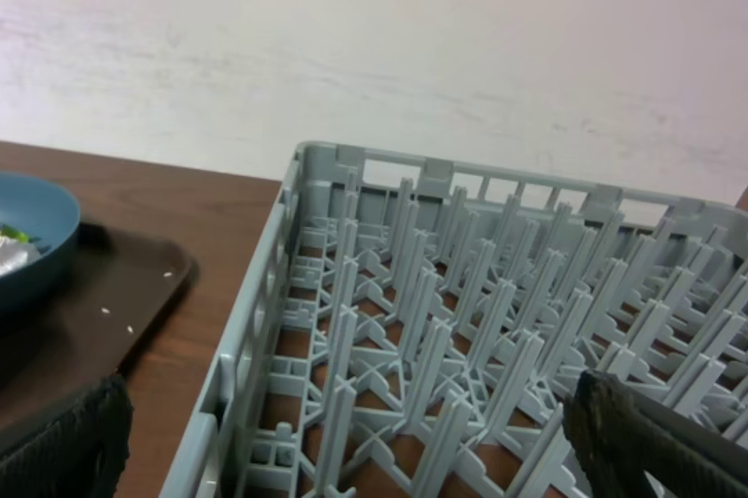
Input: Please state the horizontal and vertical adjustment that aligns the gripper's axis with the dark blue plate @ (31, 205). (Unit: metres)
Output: Left 0.288 metres / down 0.064 metres.
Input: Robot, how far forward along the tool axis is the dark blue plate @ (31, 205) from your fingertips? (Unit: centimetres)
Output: 31.4 centimetres.
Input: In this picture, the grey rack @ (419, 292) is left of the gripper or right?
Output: Right.
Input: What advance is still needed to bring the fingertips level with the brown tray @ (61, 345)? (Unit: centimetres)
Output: 18.3 centimetres.
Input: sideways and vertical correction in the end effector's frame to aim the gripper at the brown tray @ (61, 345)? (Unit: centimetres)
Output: Left 19.8 centimetres / down 12.2 centimetres.
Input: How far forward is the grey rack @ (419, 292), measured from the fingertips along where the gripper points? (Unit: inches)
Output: 7.4 inches.
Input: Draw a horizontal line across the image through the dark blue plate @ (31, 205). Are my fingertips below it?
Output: Yes.
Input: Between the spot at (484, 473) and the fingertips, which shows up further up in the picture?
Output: The fingertips.
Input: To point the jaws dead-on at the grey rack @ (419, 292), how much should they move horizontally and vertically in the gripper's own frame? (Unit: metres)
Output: Right 0.050 metres / down 0.080 metres.
